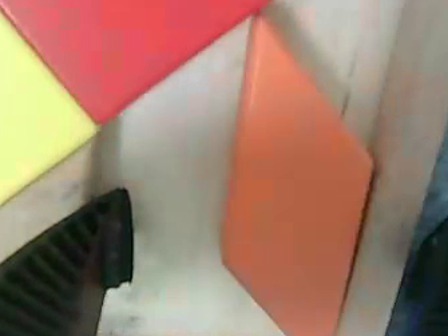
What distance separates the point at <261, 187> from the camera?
12.3 centimetres.
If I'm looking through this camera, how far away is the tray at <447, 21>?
11.3 centimetres.
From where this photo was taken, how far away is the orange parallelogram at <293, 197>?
12.4 centimetres.
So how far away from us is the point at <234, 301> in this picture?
13.8 centimetres.
